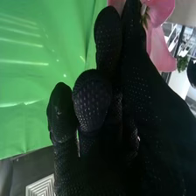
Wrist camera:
What's the distance to the point at (9, 149) from the camera position?
[A] 4842 millimetres
[B] 2300 millimetres
[C] 1092 millimetres
[C]
For this photo, is the point at (10, 14) or the point at (44, 161) closer to the camera?
[A] the point at (44, 161)
[B] the point at (10, 14)
[B]
Say the depth of the point at (45, 62).
[A] 498 millimetres
[B] 242 millimetres
[C] 1025 millimetres
[C]
Distance from the point at (10, 14) to the point at (26, 37)?
[A] 67 millimetres
[B] 477 millimetres
[C] 247 millimetres
[D] 128 millimetres
[D]
Which of these is closer to the viewer: the point at (75, 76) or the point at (26, 37)?
[A] the point at (26, 37)
[B] the point at (75, 76)
[A]
How far is the point at (69, 23) from me, looking through this camera?
[A] 1032 millimetres
[B] 670 millimetres
[A]
